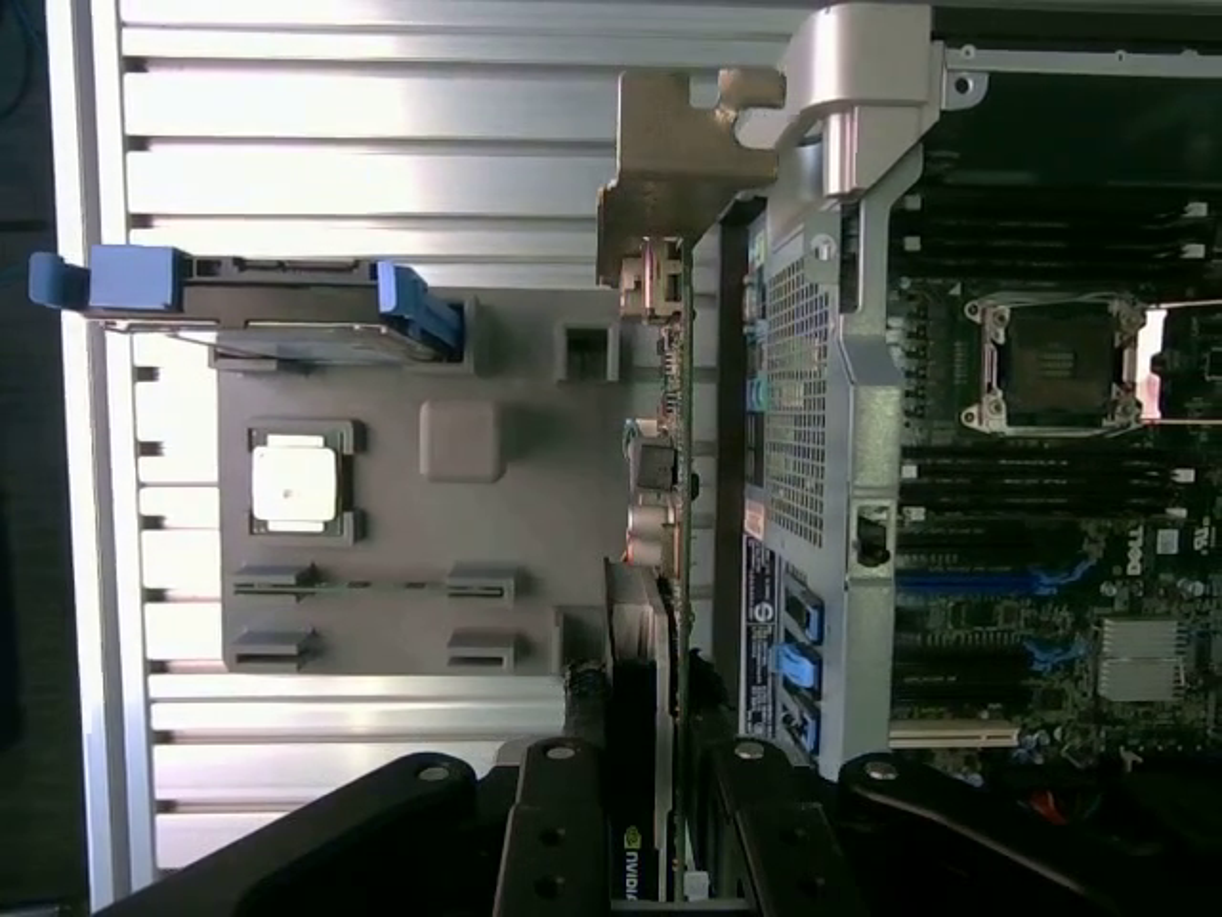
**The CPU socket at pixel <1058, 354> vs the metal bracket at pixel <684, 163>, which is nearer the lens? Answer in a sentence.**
I'd say the metal bracket.

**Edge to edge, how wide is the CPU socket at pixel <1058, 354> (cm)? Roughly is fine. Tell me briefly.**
About 8 centimetres.

